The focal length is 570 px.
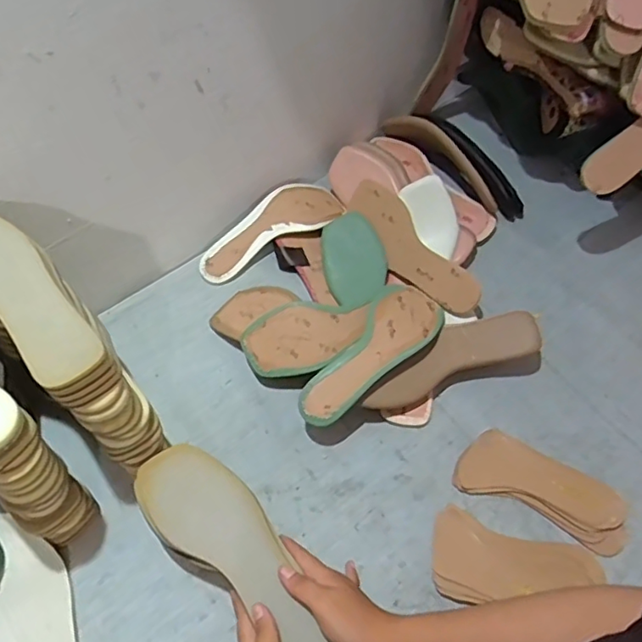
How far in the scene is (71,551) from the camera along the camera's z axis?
0.593 metres

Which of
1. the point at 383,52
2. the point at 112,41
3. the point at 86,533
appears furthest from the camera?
the point at 383,52

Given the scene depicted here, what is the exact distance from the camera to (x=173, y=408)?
0.687 metres

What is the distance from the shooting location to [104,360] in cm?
47.0

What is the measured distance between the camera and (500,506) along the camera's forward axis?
23.97 inches

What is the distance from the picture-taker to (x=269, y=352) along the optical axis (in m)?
0.678

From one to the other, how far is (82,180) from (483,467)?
0.537 meters

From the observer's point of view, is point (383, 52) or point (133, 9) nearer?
point (133, 9)

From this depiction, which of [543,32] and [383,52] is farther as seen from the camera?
[383,52]

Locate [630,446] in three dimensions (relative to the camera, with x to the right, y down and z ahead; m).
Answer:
(0.350, 0.142, 0.643)

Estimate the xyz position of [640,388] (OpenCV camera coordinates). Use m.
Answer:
(0.386, 0.082, 0.688)

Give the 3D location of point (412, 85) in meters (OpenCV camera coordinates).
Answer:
(0.145, -0.372, 0.914)

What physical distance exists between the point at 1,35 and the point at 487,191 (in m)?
0.602

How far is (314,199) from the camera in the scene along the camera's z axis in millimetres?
818

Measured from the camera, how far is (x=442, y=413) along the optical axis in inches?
26.65

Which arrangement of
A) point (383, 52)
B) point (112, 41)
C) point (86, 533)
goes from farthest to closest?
1. point (383, 52)
2. point (86, 533)
3. point (112, 41)

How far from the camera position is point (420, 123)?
847mm

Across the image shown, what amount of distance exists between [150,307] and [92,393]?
12.17 inches

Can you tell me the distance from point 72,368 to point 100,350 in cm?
2.5

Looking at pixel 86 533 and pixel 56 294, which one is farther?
pixel 86 533

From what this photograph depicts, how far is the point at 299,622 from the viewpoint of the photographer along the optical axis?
48.1cm

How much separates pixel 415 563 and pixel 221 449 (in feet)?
0.799

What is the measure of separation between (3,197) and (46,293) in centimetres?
14.8
